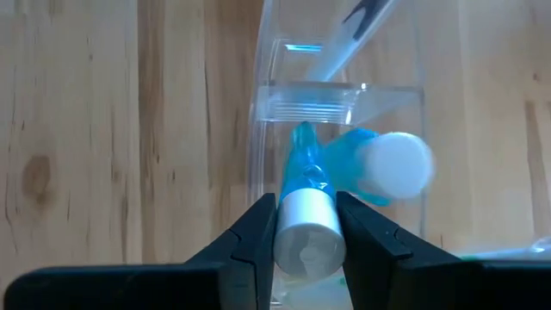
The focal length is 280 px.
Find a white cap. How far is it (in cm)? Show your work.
Position in the image: (394, 154)
Edge pixels: (394, 133), (394, 198)
Apparent span = 198 - 133 = 65 px
Physical span ≈ 2.0 cm
Distance from the camera = focal length · physical span / apparent span = 280 · 2.0 / 65 = 8.6 cm
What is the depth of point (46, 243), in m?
0.17
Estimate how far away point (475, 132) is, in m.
0.19
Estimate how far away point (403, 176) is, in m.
0.09
